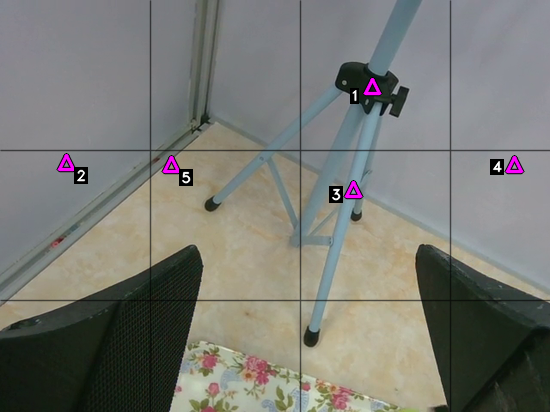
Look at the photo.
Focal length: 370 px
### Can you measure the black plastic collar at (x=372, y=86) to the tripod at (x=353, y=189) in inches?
4.0 inches

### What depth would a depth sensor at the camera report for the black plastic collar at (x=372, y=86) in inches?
13.2 inches

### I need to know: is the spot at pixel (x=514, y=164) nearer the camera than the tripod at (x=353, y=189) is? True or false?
false

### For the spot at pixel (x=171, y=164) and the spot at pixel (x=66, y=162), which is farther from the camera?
the spot at pixel (x=171, y=164)

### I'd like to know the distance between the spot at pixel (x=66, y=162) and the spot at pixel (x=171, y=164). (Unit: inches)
6.2 inches

